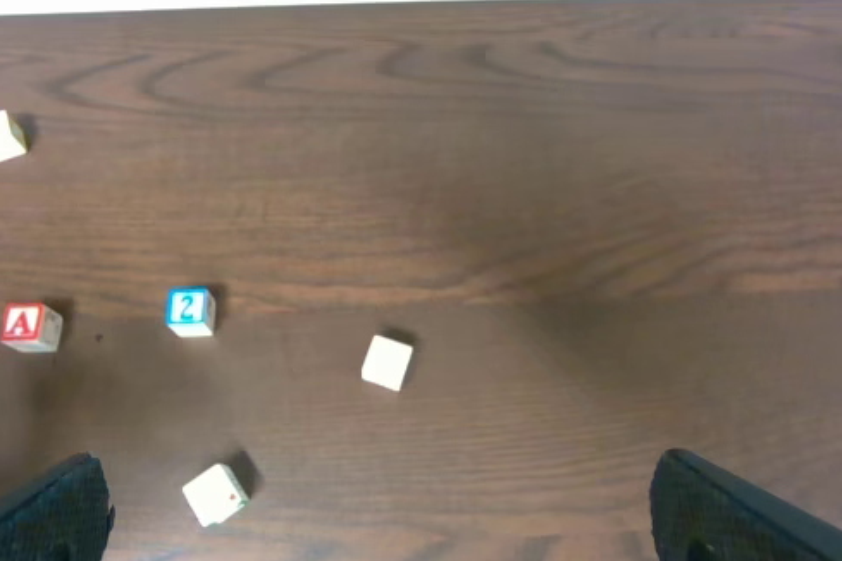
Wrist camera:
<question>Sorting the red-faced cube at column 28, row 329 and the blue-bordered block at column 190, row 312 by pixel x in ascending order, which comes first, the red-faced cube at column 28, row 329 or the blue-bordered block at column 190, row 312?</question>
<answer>the red-faced cube</answer>
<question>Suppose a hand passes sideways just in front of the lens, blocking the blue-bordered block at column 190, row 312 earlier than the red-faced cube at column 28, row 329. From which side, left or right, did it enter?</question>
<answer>right</answer>
